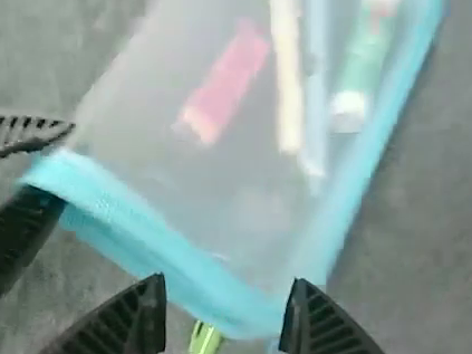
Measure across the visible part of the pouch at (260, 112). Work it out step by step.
Actual span ≈ 14.7 cm
Opposite edges: (139, 24), (366, 189)
Span in pixels = sqrt((366 - 139)^2 + (189 - 24)^2) = 281 px
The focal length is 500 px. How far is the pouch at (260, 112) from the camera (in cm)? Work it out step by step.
Depth = focal length * actual span / span in pixels = 500 * 14.7 / 281 = 26.2 cm
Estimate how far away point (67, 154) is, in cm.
17.8
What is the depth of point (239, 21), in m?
0.259
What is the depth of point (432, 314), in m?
0.289
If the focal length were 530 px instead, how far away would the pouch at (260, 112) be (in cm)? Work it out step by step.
Depth = focal length * actual span / span in pixels = 530 * 14.7 / 281 = 27.7 cm
